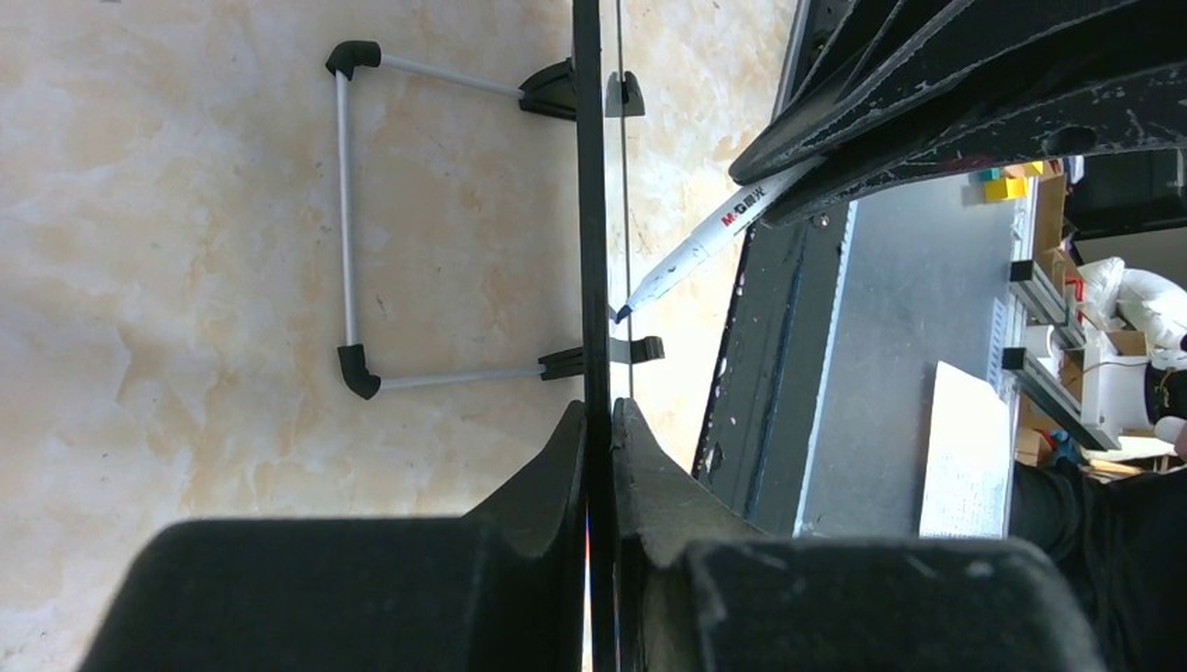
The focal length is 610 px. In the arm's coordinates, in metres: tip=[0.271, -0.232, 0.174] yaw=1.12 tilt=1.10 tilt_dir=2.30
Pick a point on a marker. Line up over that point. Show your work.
Marker: pixel (756, 196)
Spot straight below the gripper: (392, 405)
Gap right in the image ≈ 0.050 m
Gap up in the image ≈ 0.063 m
Image right, in the arm's axes = (cos(yaw), sin(yaw)) = (cos(1.12), sin(1.12)) = (0.436, 0.900)
Image up, in the arm's axes = (-sin(yaw), cos(yaw)) = (-0.900, 0.436)
Move = gap right × image right + gap up × image up = 0.050 × (0.436, 0.900) + 0.063 × (-0.900, 0.436) = (-0.035, 0.072) m
Target = tip + move = (0.271, -0.232) + (-0.035, 0.072) = (0.236, -0.160) m
Length of the move = √((-0.035)² + 0.072²) = 0.080 m
Lined up to begin with (within 0.02 m)? 0.080 ≥ 0.02, so no
